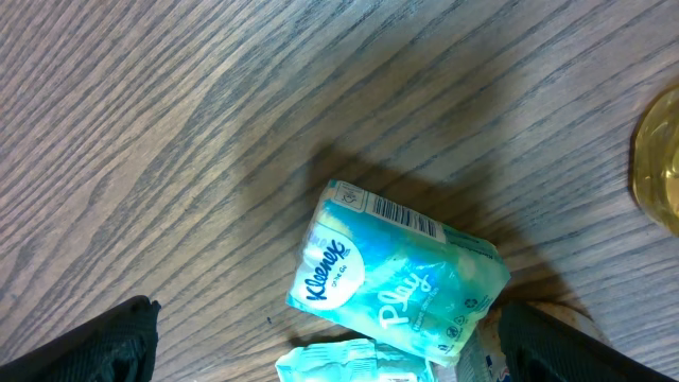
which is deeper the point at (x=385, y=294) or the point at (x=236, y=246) The point at (x=236, y=246).
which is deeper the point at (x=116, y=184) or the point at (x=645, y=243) The point at (x=116, y=184).
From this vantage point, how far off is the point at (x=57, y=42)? Approx. 14.3 centimetres.
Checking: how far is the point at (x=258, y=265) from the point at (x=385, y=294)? Approx. 7.5 centimetres.
